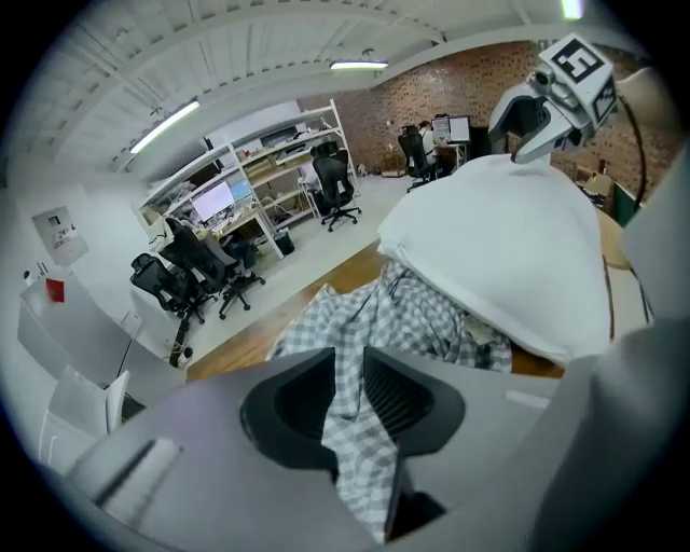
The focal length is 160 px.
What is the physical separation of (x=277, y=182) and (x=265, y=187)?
271 mm

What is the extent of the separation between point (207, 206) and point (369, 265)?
238.2 cm

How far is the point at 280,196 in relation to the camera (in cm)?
243.1

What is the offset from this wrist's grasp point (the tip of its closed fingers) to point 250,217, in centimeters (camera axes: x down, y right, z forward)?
(-61.0, -101.0, 152.8)

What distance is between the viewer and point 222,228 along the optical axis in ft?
5.082

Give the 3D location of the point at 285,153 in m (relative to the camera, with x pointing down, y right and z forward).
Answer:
(-1.964, -0.975, 2.418)

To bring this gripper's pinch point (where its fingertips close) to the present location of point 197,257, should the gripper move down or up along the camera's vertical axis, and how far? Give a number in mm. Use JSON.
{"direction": "up", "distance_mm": 145}

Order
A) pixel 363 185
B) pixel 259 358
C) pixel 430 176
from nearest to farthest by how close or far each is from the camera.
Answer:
1. pixel 259 358
2. pixel 430 176
3. pixel 363 185

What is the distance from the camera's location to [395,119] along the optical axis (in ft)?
8.695

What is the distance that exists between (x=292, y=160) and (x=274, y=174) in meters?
0.356

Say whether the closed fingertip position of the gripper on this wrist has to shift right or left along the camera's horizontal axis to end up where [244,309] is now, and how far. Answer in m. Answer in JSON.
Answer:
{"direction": "left", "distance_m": 0.973}

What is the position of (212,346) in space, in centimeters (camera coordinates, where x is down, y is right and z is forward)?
(73.4, -120.0, 121.5)

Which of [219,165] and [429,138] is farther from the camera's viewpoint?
[219,165]

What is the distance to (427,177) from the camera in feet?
7.630

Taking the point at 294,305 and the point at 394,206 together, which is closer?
the point at 294,305

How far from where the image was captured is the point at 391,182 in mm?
3038

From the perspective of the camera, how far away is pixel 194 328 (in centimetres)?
147.0

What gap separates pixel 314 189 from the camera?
197.5cm

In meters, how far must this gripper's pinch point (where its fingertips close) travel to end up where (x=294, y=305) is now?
0.284

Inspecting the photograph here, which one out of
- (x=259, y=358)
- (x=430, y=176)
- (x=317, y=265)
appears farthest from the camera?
(x=430, y=176)

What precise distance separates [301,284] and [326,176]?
125.1 centimetres

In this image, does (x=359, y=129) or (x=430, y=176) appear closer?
(x=430, y=176)

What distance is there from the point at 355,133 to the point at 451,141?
103.01 inches

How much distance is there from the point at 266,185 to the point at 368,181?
2.246 metres

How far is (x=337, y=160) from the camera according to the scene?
1723 mm

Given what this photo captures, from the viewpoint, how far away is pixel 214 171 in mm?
2930

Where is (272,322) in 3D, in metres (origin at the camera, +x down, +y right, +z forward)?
(0.125, -0.158, 0.348)
